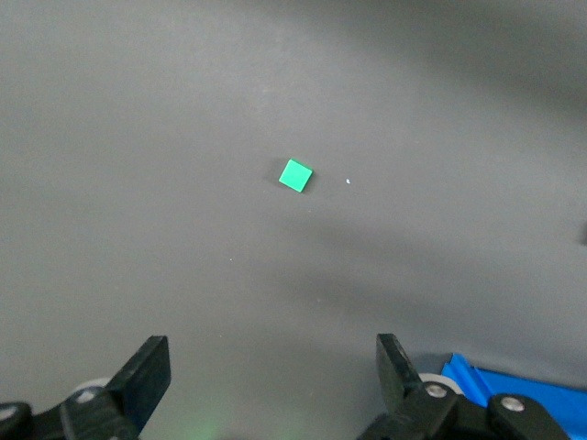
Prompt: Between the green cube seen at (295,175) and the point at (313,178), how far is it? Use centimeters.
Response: 3.3 cm

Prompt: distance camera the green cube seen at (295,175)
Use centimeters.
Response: 51.9 cm

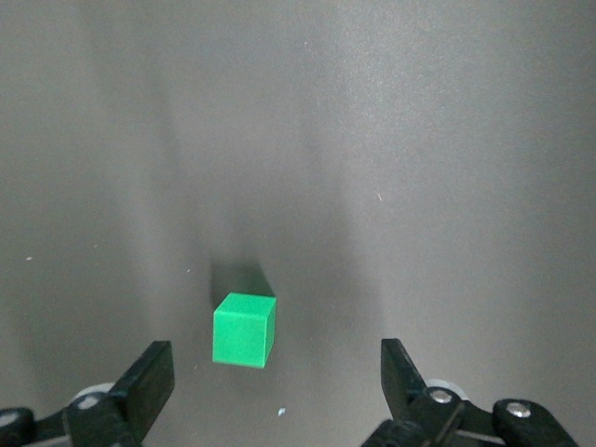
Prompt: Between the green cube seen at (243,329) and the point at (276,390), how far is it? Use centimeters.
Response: 7.4 cm

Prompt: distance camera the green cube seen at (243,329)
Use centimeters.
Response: 22.9 cm

